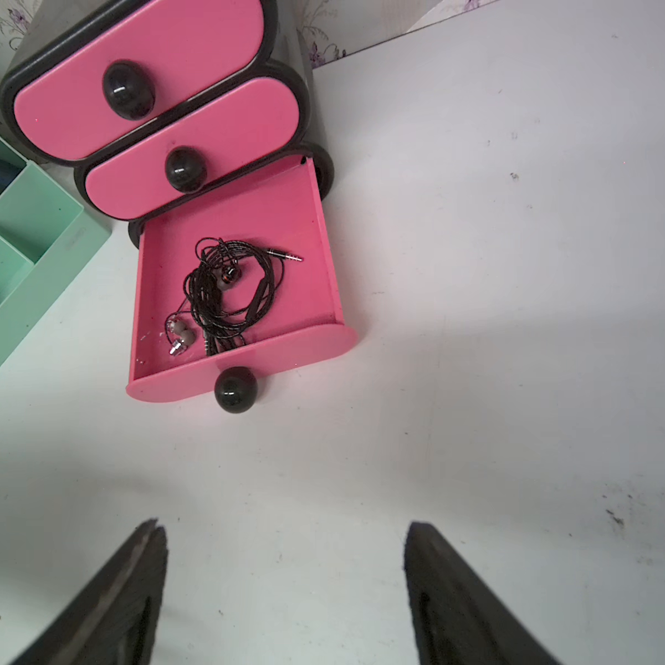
**Question:** To drop the knob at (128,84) out of the shot soonest, which way should the camera pan, left or right?
Options: right | left
**Answer:** right

**Question:** In the camera view, is neither 'the gripper is right of the knob' nor 'the knob is left of the gripper' false?
Options: no | yes
**Answer:** yes

